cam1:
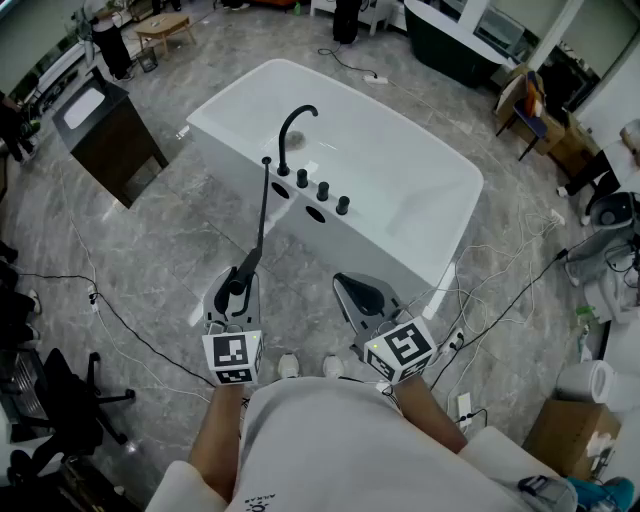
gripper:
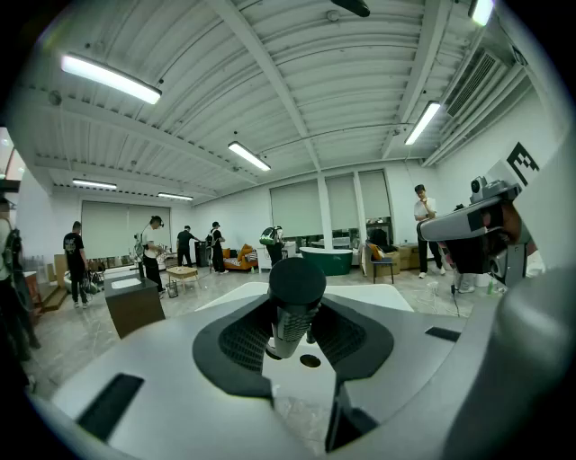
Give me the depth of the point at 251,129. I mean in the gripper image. 190 centimeters
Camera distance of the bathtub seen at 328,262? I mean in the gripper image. 281 centimeters
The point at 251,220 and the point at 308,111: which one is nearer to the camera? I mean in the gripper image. the point at 308,111
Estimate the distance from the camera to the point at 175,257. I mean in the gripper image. 396 centimeters
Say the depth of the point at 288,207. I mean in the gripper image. 394 centimeters
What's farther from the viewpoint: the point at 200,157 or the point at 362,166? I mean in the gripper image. the point at 362,166
